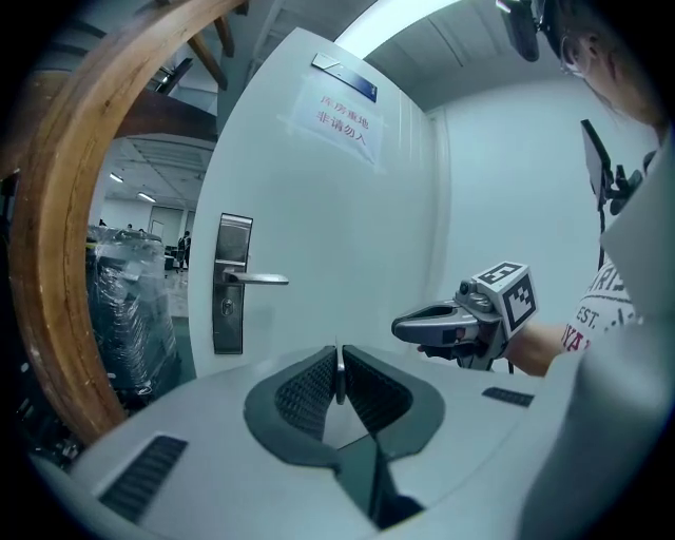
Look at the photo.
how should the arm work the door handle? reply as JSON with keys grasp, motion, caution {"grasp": "close the jaws around the lever near its free end", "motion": "push the lever down, then move the door slowly along its swing", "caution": "ease off if it resists and keep clear of the person on the right"}
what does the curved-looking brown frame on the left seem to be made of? Wood
What's the z-distance of the lock plate located at (x=232, y=288) from the camera? Report lengths in centimeters. Number only. 32.6
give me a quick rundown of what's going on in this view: A gripper is facing a pale door with a lever handle and a paper sign in red characters taped to it. On the right, a person in a white printed top is holding another gripper device with a black-and-white marker cube on it. Past the door on the left there's a large indoor space with something wrapped in clear plastic.
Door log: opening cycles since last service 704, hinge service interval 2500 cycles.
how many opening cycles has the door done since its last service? 704 cycles
From where the camera stands, is the spot at (x=276, y=330) or the spot at (x=344, y=390) closer? spot at (x=344, y=390)
